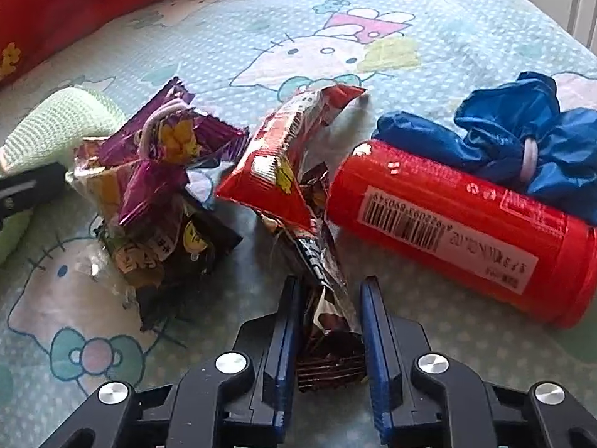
width of the red can seen at column 489, row 237	3 cm
3D dist the red snack wrapper seen at column 262, row 181 to the red can seen at column 489, row 237	7 cm
the red can seen at column 489, row 237 distance to camera	10 cm
